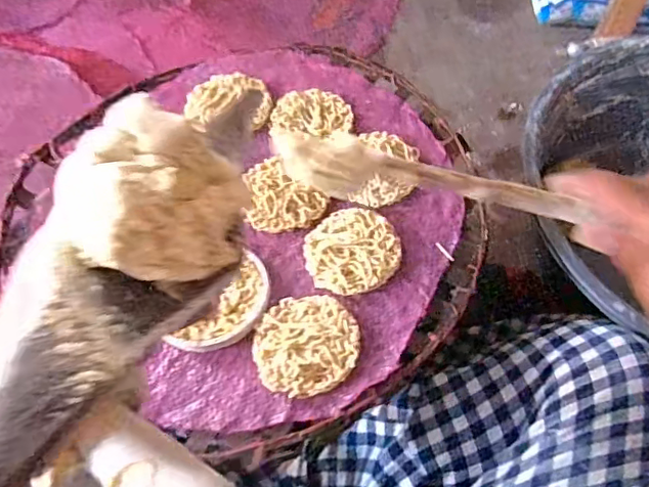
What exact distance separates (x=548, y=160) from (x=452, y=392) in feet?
1.064

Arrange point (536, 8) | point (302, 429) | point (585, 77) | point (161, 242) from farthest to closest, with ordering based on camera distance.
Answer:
point (536, 8)
point (585, 77)
point (302, 429)
point (161, 242)

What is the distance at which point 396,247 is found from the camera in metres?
0.483

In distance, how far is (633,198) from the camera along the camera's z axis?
19.4 cm

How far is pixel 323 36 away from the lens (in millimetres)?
894

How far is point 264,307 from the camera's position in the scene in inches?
18.56

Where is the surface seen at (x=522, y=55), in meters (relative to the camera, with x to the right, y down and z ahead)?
(0.321, -0.305, 0.868)

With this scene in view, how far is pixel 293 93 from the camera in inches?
22.27

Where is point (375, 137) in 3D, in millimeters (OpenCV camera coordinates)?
(49, -99, 530)

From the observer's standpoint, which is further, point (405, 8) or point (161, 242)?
point (405, 8)

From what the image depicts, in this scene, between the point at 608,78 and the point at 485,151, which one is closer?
the point at 608,78

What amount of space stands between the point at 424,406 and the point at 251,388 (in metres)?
0.140

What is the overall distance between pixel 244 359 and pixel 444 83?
560 mm

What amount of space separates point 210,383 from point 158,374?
0.131 ft

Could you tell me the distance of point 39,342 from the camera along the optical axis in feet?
0.661

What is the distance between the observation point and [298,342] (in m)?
0.453

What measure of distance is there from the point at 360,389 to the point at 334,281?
0.086 meters

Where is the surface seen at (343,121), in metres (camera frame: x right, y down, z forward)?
(0.020, -0.118, 0.551)

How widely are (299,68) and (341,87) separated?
0.048 metres

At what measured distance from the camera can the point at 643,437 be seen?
41.1 cm

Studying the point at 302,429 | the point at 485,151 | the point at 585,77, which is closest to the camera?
the point at 302,429

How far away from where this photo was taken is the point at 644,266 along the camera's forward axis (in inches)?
7.82

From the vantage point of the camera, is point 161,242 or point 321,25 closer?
point 161,242
